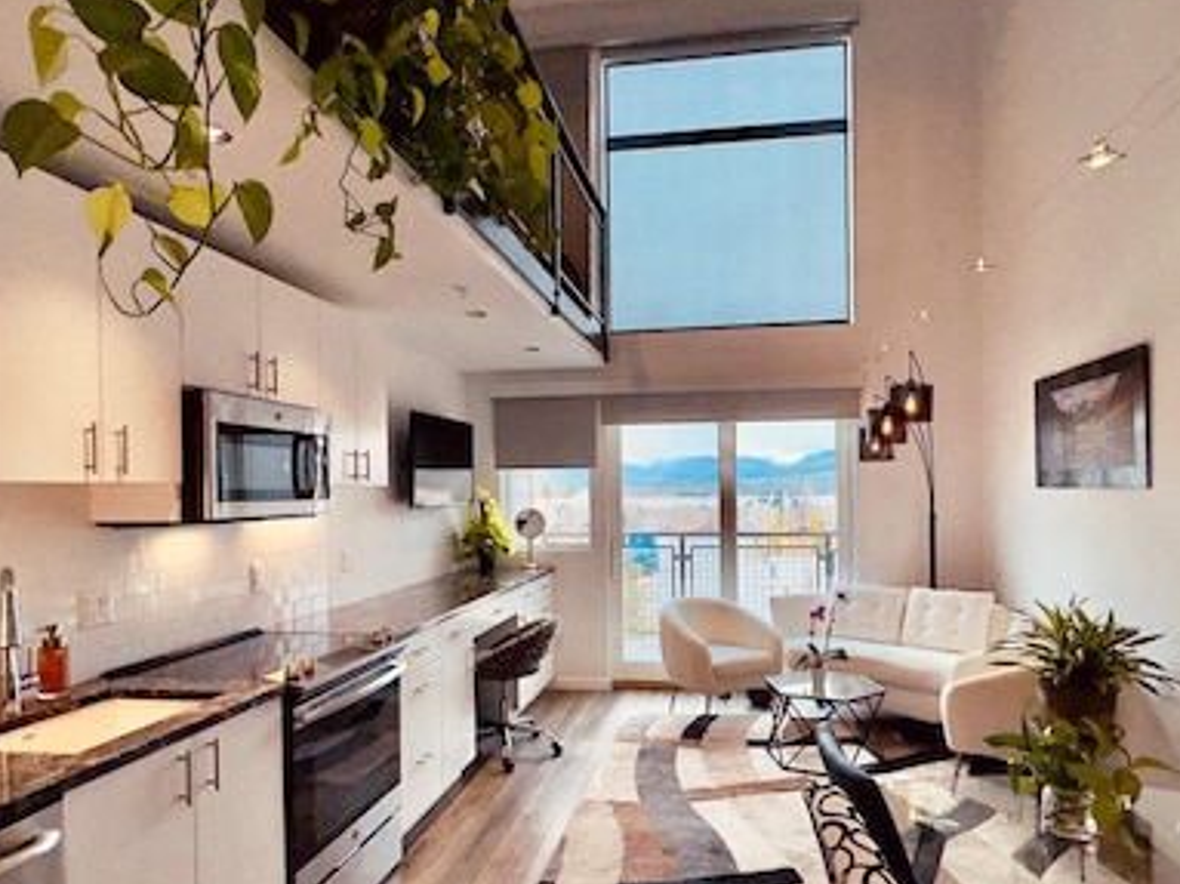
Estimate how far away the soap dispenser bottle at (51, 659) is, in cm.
220.4
